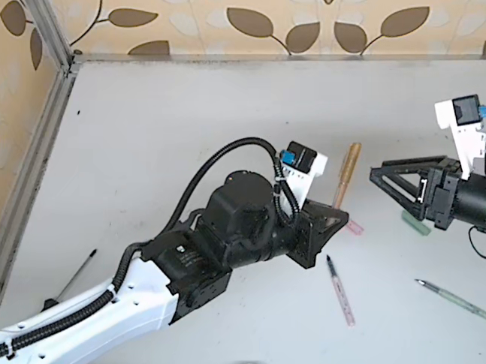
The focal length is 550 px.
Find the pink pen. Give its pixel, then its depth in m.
(344, 302), 0.882 m
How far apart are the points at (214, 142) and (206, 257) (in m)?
0.176
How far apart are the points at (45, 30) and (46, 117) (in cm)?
18.7
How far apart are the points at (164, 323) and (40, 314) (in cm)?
12.3
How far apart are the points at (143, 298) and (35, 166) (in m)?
0.673
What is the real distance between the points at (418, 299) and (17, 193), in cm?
76.9
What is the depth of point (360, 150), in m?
0.742
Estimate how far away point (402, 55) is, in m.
1.245
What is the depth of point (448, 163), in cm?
62.6
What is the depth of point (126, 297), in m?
0.524
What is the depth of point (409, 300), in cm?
88.6
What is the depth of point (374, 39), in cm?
122.6
